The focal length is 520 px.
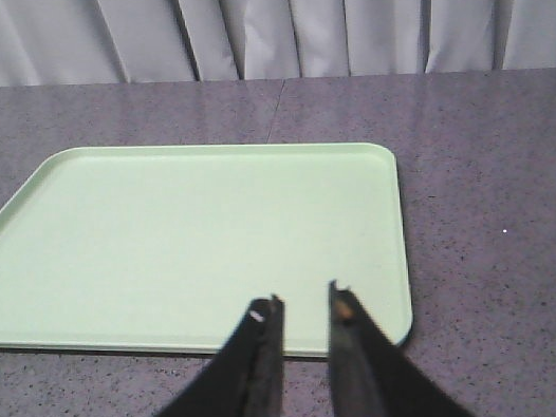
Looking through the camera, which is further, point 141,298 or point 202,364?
point 141,298

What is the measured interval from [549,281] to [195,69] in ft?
1.837

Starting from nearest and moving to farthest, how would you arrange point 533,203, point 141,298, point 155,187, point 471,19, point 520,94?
point 141,298 → point 533,203 → point 155,187 → point 520,94 → point 471,19

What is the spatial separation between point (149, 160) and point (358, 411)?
1.726 feet

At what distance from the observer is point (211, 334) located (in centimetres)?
37.4

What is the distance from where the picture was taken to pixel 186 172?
54.3 cm

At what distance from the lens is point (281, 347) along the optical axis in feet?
0.346

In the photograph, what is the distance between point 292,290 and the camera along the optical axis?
0.399 metres

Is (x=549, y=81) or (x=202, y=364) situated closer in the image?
(x=202, y=364)

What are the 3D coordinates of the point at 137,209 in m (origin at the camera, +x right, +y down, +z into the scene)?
(-0.133, 0.001, 0.500)

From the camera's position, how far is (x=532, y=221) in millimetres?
440

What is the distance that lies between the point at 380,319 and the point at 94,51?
1.962 feet

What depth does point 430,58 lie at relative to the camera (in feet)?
2.299

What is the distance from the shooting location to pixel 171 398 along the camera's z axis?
0.341m

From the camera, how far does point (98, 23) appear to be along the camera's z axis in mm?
735

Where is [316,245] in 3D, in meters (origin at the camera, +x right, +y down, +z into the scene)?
(0.032, 0.031, 0.437)

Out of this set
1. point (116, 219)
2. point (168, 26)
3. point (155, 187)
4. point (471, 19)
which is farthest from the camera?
point (168, 26)

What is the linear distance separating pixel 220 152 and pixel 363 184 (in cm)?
16.3

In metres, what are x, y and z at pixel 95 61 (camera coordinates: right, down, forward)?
(-0.267, -0.215, 0.769)

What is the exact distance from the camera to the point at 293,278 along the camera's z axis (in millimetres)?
410

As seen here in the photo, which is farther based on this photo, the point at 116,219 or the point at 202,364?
the point at 116,219

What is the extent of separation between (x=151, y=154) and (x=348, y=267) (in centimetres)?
27.8

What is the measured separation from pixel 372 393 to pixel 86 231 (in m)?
0.449
